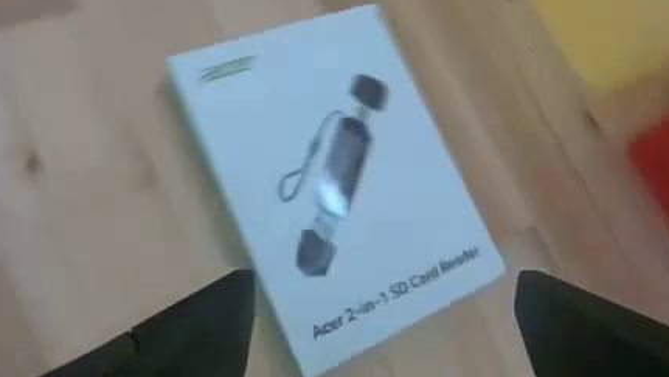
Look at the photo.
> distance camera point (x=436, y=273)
Looks like 174 mm.
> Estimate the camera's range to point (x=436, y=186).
Somewhere near 183 mm.
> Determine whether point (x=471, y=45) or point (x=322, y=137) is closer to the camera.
Point (x=322, y=137), it seems.
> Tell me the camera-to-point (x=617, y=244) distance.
It's roughly 222 mm from the lens.
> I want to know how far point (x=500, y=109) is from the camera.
Looks like 224 mm.
